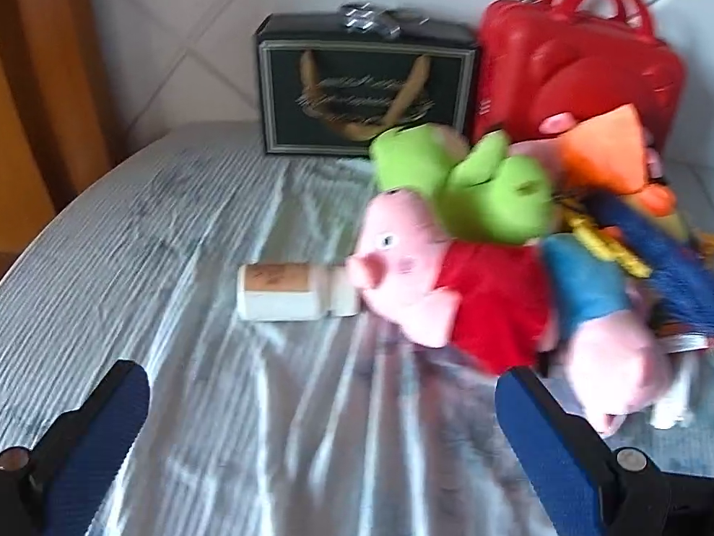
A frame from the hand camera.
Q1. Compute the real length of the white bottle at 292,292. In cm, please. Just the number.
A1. 9.8

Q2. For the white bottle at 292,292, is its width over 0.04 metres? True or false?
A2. True

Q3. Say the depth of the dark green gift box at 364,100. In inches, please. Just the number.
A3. 20.9

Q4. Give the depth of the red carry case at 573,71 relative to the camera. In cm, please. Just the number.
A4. 41.9

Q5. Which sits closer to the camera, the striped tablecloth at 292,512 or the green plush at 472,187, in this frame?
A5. striped tablecloth

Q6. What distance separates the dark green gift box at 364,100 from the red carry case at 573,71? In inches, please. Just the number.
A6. 10.2

